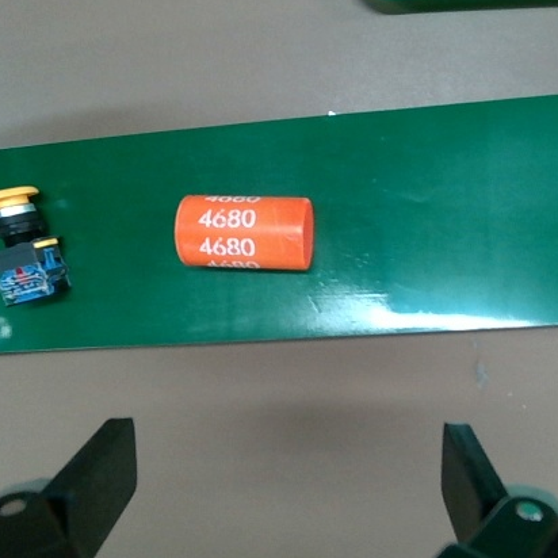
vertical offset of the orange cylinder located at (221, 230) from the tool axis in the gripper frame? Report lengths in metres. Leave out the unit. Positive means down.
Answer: -0.050
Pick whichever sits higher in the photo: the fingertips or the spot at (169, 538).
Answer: the fingertips
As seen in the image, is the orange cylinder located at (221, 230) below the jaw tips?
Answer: no
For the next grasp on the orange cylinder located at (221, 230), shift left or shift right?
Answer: left
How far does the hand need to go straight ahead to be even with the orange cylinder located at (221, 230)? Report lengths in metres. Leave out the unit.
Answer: 0.171
